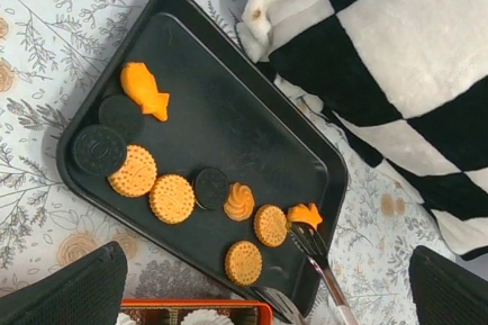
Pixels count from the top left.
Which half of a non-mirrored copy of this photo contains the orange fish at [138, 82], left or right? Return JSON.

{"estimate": "left"}

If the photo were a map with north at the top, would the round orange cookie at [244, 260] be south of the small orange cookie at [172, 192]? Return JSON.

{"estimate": "yes"}

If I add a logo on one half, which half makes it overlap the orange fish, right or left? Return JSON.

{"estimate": "left"}

